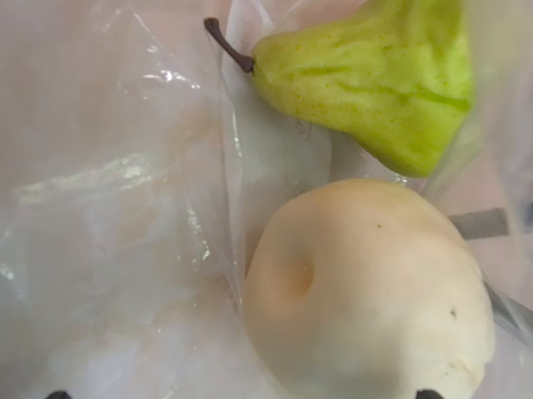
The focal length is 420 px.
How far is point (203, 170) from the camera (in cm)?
14.2
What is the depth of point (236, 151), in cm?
15.0
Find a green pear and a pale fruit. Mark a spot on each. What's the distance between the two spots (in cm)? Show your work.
Green pear: pixel (375, 74), depth ≈ 12.9 cm
Pale fruit: pixel (366, 302), depth ≈ 10.9 cm
Offset across the image ≈ 6.0 cm
Depth offset = 12.9 - 10.9 = 2.0 cm
Straight-line distance = sqrt(offset across the image^2 + depth offset^2) = sqrt(6.0^2 + 2.0^2) = 6.3 cm
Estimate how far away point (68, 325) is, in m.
0.12
